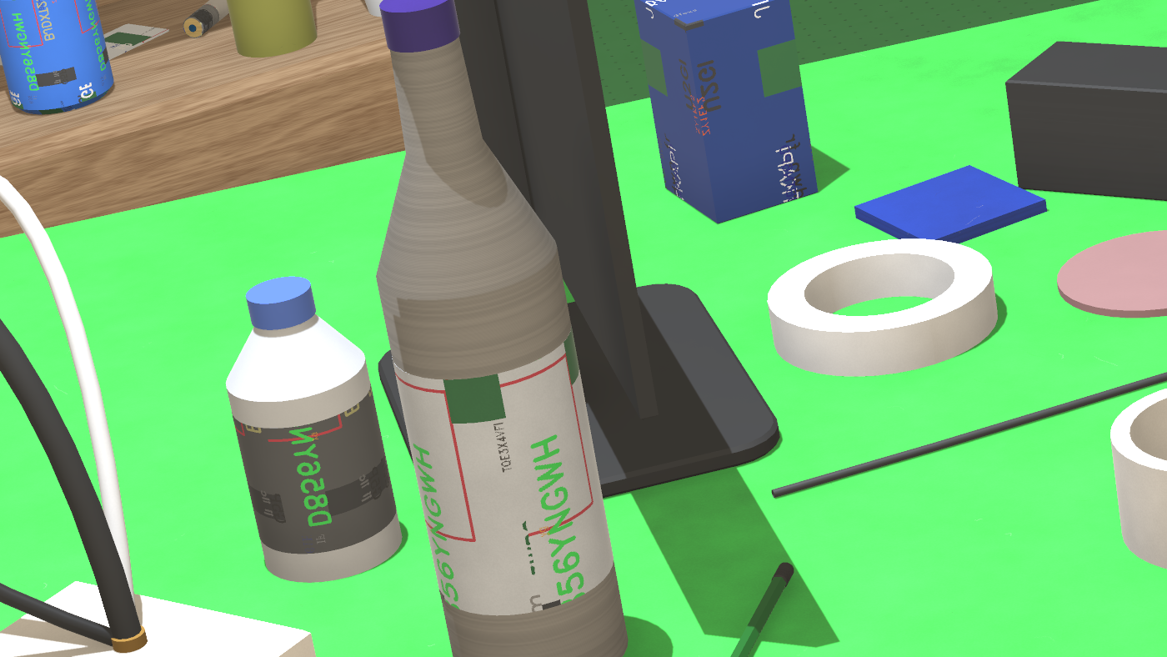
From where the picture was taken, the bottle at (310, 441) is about 1.7 meters away.
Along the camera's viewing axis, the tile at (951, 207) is 2.0 meters out.
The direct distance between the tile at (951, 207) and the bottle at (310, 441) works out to 0.5 meters.
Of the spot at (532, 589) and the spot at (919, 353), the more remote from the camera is the spot at (919, 353).
